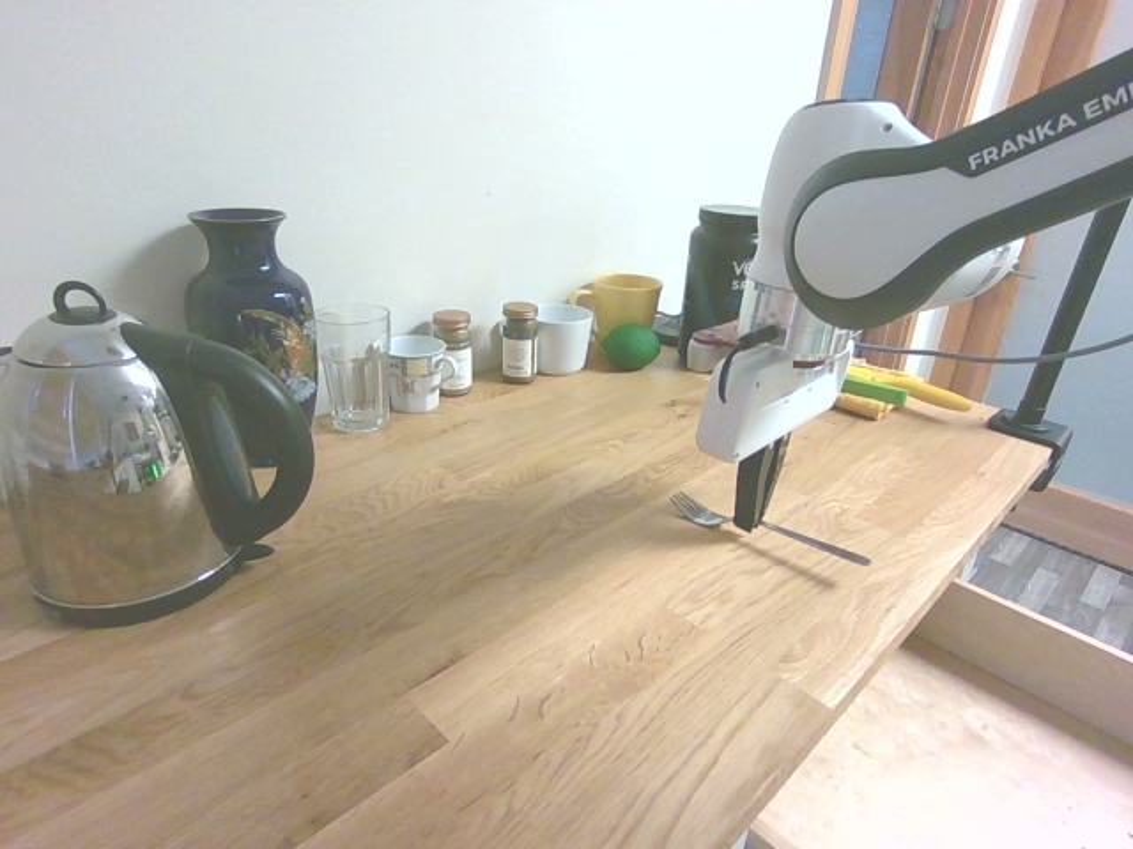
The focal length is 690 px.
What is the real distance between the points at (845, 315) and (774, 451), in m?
0.20
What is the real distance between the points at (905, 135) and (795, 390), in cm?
19.8
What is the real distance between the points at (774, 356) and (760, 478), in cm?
12.5
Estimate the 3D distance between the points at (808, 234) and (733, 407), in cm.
14.3
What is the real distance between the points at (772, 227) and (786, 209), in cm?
1.7
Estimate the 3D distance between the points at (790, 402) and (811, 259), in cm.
18.3
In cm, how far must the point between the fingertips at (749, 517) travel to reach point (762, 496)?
3.5
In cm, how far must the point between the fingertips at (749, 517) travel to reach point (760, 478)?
5.3
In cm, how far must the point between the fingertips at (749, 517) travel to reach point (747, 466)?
6.0
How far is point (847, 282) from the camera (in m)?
0.39
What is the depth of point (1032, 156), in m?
0.33
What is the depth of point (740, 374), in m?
0.50
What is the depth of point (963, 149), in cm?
34.7
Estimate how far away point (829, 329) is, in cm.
51.9
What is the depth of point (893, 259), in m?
0.37
